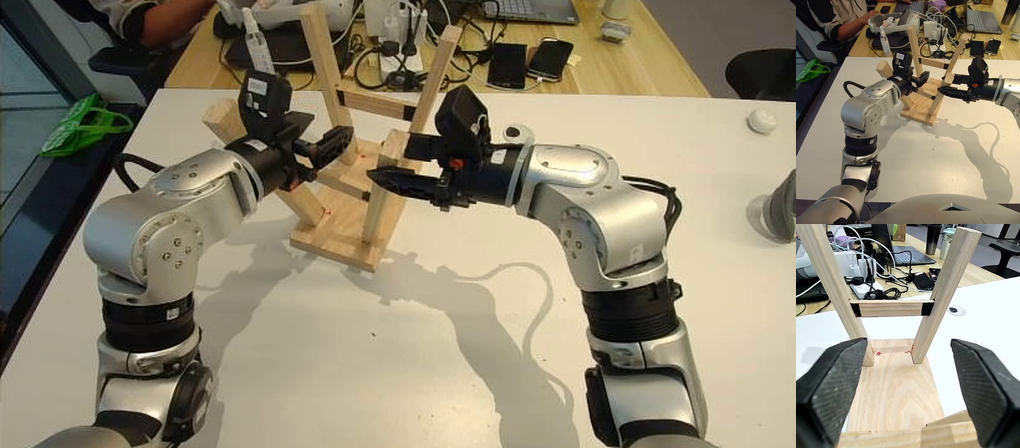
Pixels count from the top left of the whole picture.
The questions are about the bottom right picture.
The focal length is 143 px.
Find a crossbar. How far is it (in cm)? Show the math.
Position in the image: (891, 308)
Edges: (852, 309), (932, 307)
Size in the image = sqrt((932 - 852)^2 + (309 - 307)^2) = 80 px
Actual size ≈ 11.7 cm
Distance from the camera = focal length * actual size / size in the image = 143 * 11.7 / 80 = 20.9 cm
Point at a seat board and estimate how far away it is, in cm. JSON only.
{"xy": [893, 396], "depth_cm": 24.9}
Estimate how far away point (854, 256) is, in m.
0.501
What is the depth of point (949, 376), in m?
0.292
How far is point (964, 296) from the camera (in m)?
0.549
